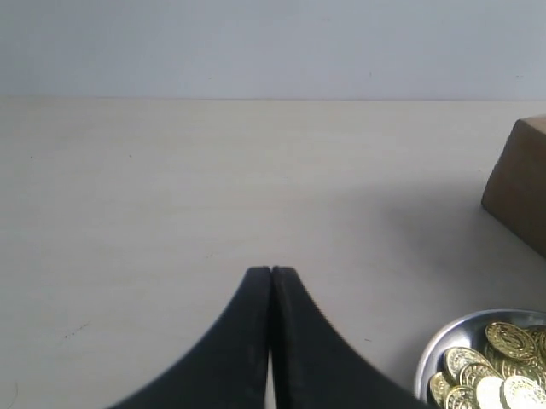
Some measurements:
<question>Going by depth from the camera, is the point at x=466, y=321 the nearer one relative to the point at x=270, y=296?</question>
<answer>No.</answer>
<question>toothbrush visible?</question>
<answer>No.</answer>
